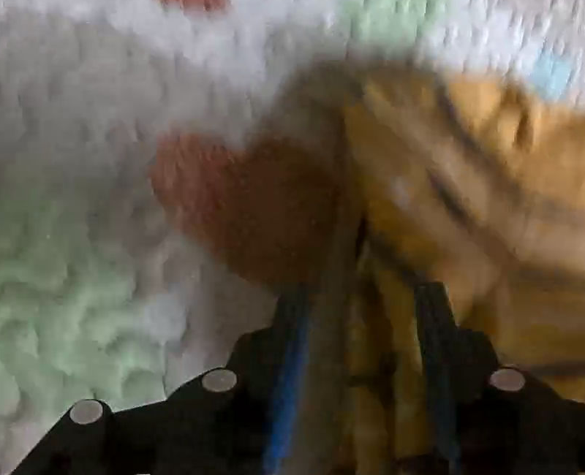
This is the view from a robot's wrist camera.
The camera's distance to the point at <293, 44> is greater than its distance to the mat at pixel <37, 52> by 7.4 cm.
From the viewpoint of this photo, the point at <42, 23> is 16.3 cm away.
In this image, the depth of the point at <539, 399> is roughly 7.0 cm.
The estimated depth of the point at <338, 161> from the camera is 21.9 cm.
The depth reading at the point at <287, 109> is 21.5 cm.
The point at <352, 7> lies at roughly 26.1 cm from the camera.
